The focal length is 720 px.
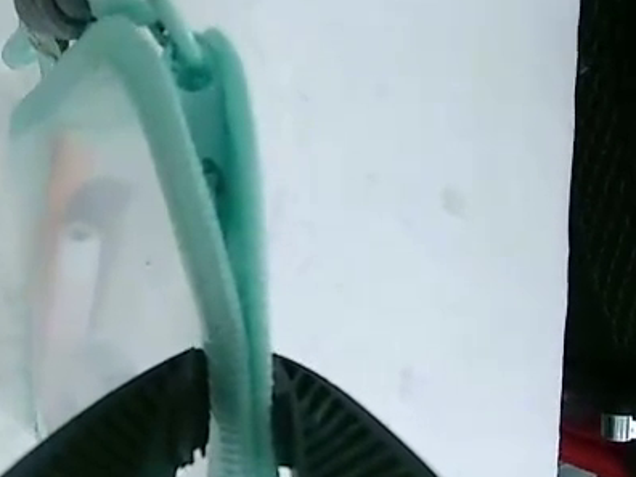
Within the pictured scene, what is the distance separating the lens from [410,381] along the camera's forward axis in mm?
389

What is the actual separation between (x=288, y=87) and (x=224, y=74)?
182 mm

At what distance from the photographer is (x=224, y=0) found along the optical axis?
306 millimetres

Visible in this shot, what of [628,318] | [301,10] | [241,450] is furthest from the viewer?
[628,318]

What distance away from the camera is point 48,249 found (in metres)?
0.274

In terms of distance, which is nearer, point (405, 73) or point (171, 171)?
point (171, 171)

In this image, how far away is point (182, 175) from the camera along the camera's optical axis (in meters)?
0.137

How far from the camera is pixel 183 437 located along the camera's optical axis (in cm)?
12.4

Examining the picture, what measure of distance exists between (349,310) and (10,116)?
18.2cm

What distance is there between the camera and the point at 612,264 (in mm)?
720

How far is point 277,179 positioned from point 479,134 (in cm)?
13.0

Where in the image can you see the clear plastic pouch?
(209, 159)

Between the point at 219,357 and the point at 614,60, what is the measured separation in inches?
26.30

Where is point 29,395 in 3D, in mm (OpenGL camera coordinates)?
(-114, -63, -278)

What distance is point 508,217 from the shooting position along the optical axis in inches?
16.43

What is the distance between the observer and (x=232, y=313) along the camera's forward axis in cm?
13.7

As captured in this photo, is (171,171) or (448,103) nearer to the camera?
(171,171)

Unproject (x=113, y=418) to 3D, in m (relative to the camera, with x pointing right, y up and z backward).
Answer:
(-0.034, -0.030, -0.119)
